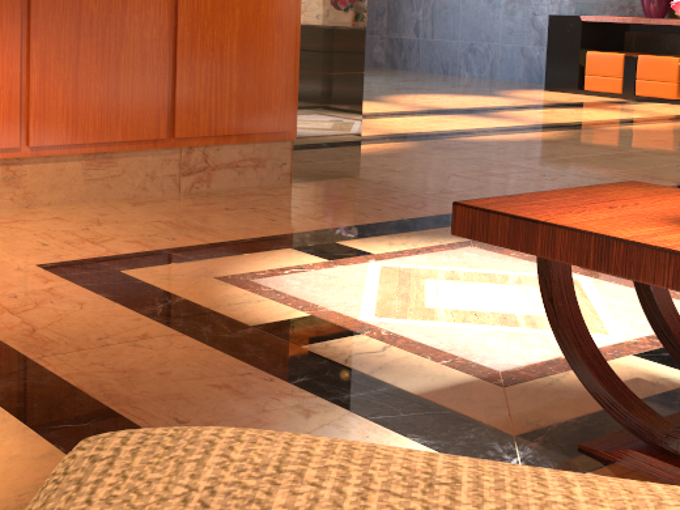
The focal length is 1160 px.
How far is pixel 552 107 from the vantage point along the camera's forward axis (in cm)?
1133

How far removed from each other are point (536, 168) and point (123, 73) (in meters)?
2.93

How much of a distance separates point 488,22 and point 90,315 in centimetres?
1202

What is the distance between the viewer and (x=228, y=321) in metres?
3.67

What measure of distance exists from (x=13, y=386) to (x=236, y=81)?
3.17 metres

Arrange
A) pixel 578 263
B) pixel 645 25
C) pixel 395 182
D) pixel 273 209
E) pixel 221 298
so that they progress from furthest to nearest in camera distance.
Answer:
pixel 645 25 → pixel 395 182 → pixel 273 209 → pixel 221 298 → pixel 578 263

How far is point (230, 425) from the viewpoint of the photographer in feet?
9.24

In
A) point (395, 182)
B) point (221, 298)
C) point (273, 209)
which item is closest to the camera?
point (221, 298)

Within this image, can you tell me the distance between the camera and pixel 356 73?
6.46 metres

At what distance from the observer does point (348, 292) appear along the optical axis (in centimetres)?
410

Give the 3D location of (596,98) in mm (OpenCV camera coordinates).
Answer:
(2716, -1670, 12579)

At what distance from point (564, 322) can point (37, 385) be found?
4.36 ft

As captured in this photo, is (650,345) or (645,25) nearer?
(650,345)

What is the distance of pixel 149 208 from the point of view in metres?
5.41

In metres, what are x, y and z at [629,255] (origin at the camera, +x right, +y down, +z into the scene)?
(0.60, 0.00, 2.52)

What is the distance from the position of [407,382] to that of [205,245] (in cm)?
171

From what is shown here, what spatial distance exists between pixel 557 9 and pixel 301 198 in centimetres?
909

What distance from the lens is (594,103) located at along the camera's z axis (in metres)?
11.9

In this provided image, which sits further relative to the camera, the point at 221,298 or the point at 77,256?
the point at 77,256

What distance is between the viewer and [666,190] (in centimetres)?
320

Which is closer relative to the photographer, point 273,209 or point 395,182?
point 273,209

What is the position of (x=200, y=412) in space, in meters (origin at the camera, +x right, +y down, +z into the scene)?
(-0.34, 0.39, 2.89)

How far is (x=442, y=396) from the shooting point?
3.11 meters
